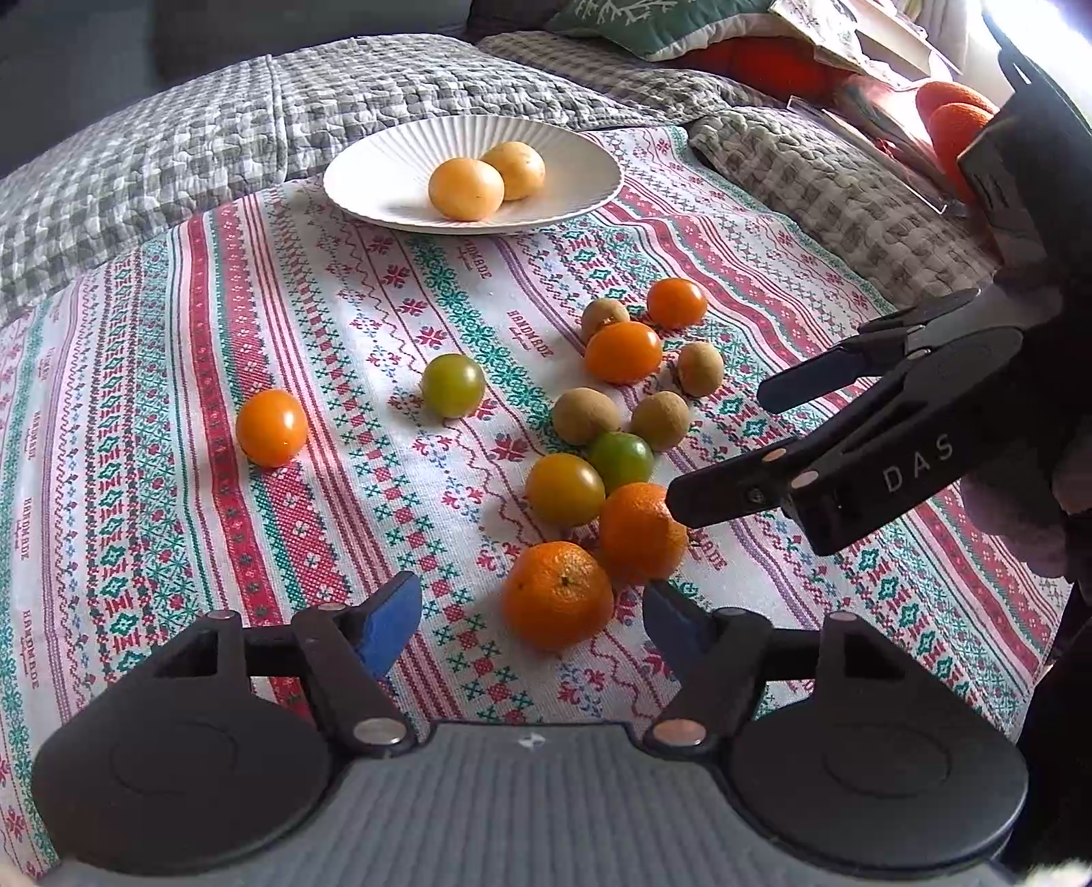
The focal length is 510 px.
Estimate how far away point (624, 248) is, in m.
0.313
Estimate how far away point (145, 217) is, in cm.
28.3
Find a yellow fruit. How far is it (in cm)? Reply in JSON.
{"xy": [464, 186], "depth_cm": 28.4}
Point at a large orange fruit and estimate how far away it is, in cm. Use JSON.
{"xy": [555, 595], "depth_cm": 15.5}
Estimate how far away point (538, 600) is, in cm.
15.5
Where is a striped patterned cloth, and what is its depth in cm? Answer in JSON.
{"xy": [138, 522], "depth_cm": 17.8}
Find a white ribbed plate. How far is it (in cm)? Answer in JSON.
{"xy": [377, 180], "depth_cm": 31.4}
